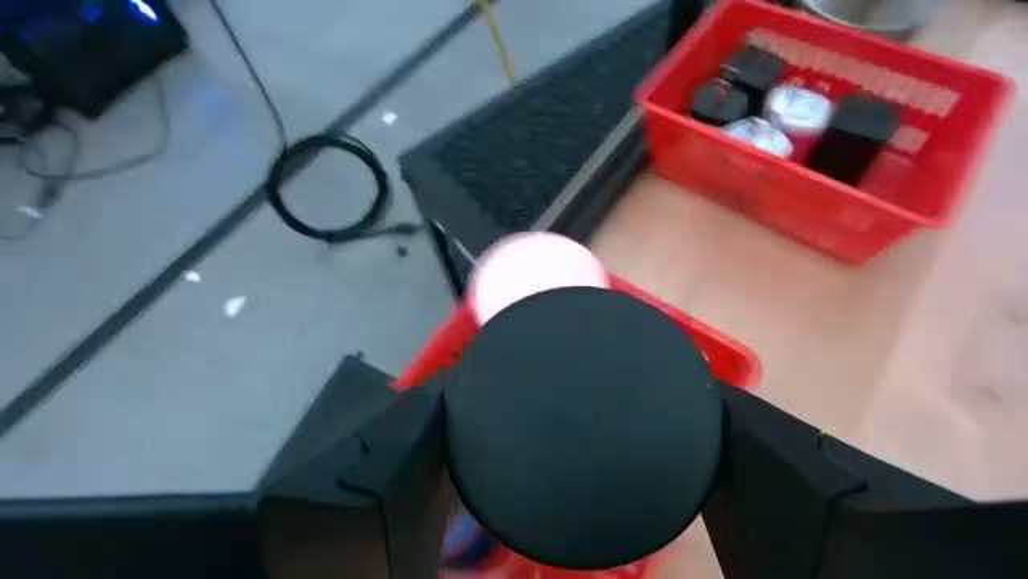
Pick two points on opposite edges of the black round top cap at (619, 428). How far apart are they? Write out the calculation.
Physical size ≈ 4.4 cm
Endpoints: (447, 428), (720, 428)
Size in the image = 720 − 447 = 273 px
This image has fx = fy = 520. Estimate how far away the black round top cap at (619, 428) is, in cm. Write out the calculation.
Distance from the camera = focal length × physical size / size in the image = 520 × 4.4 / 273 = 8.4 cm
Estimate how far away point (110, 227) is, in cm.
150.3
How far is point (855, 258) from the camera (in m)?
0.273
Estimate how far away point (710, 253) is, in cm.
28.9
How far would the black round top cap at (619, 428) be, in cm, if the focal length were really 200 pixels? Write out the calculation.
Distance from the camera = focal length × physical size / size in the image = 200 × 4.4 / 273 = 3.2 cm
